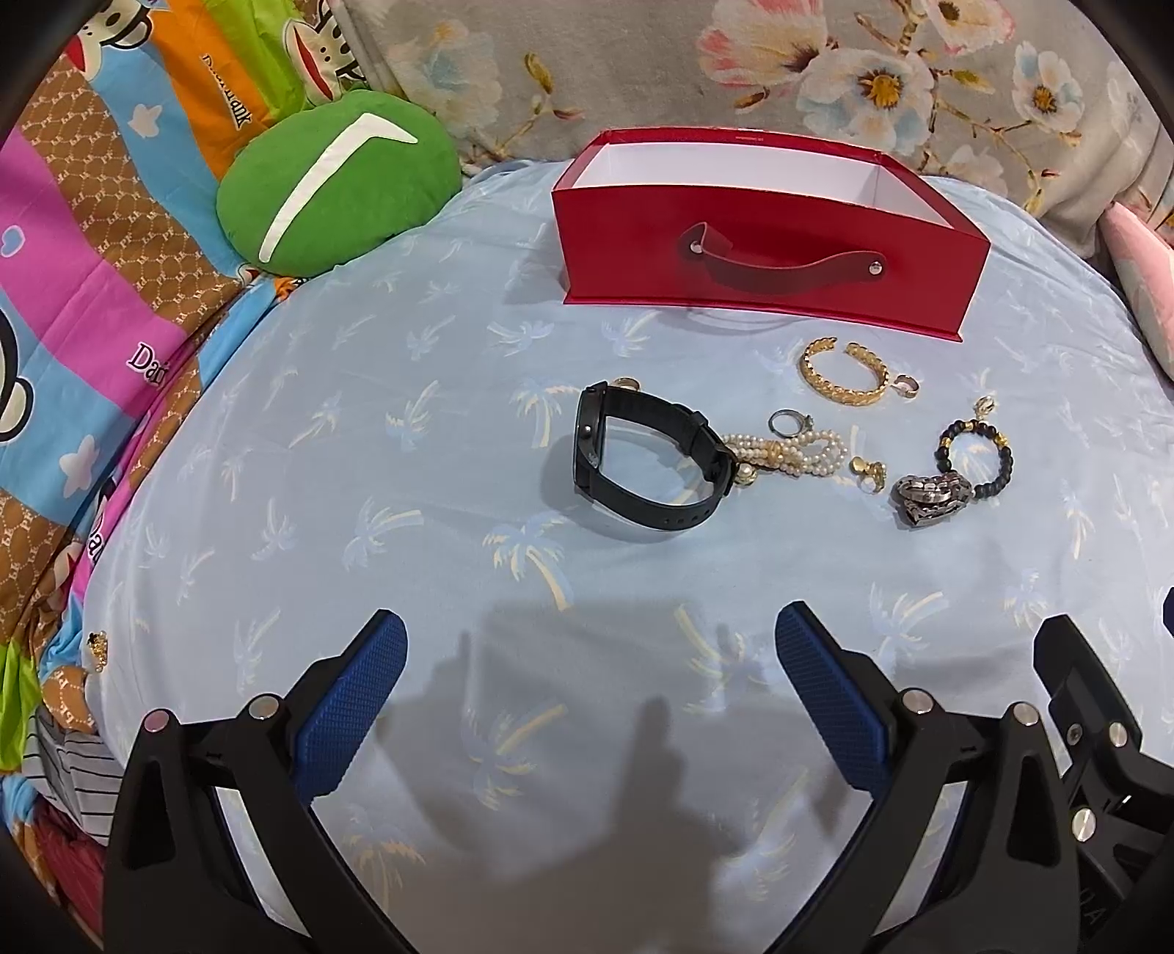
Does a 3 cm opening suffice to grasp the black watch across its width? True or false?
false
